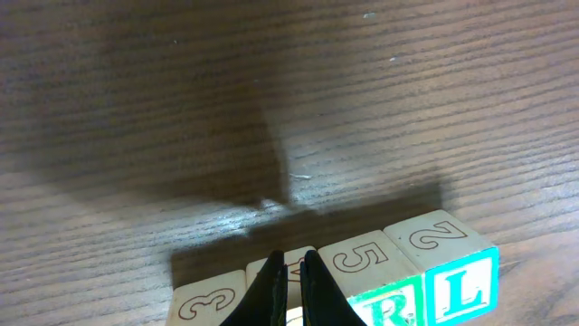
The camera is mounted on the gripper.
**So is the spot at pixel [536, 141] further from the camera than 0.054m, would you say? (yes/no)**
Yes.

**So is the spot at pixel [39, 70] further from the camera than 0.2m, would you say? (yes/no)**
No.

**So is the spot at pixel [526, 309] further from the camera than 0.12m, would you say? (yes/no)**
Yes.

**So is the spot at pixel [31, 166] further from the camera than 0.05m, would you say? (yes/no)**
Yes.

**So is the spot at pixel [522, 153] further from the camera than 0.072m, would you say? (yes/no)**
Yes.

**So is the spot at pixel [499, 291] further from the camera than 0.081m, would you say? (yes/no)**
Yes.

